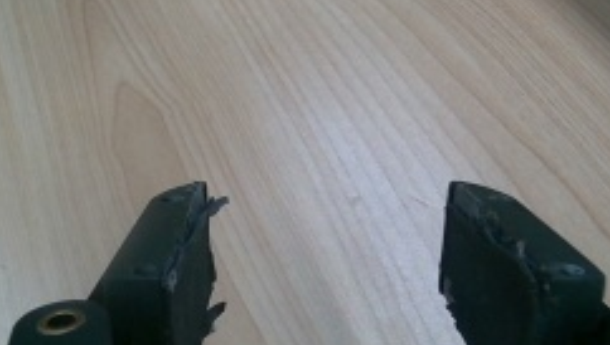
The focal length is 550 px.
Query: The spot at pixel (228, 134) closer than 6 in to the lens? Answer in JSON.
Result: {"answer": false}
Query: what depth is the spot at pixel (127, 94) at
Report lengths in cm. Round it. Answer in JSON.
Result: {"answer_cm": 22}
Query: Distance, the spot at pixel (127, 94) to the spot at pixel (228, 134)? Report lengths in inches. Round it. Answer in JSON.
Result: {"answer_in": 2}
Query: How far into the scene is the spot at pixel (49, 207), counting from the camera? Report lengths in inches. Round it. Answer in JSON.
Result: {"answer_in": 8}
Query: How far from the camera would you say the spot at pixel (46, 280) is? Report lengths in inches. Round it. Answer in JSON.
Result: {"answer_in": 7}
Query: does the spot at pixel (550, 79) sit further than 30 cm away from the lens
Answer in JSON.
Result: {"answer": false}
